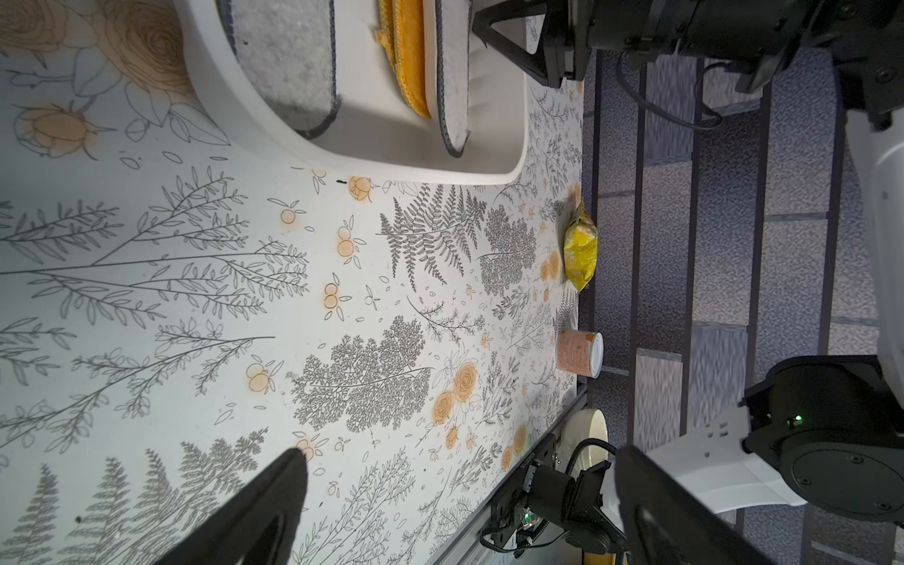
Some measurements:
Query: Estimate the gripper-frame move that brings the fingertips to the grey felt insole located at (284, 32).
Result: 9.7 centimetres left; 12.4 centimetres up; 15.5 centimetres forward
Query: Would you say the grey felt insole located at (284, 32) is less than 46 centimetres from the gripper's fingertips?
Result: Yes
